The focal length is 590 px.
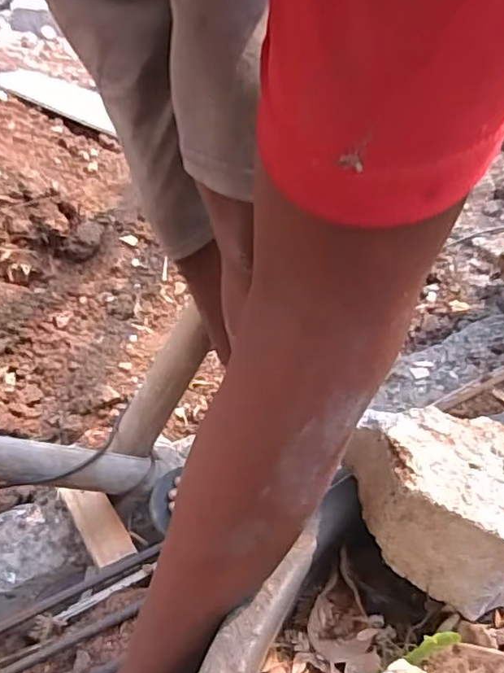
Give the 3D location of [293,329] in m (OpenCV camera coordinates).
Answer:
(0.016, 0.001, 0.233)

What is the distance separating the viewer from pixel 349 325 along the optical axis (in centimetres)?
22.3

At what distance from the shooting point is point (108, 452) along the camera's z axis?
0.817m

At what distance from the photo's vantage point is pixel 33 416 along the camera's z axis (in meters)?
1.102

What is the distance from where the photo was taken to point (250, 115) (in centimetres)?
29.6

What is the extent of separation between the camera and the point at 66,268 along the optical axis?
1.376 metres

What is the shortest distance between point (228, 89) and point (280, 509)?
0.192 meters

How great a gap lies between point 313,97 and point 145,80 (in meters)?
0.407

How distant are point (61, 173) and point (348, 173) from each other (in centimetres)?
135.3

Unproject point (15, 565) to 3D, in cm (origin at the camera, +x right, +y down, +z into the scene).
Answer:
(-33.7, 33.4, 79.7)

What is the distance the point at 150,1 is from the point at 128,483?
537 mm

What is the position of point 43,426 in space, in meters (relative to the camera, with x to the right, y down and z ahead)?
(-0.381, 0.182, 1.088)

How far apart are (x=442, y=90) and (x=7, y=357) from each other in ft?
3.690

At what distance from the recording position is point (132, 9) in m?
0.550

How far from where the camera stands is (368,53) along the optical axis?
0.182 m

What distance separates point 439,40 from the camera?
0.178m

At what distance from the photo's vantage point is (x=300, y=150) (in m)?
0.206
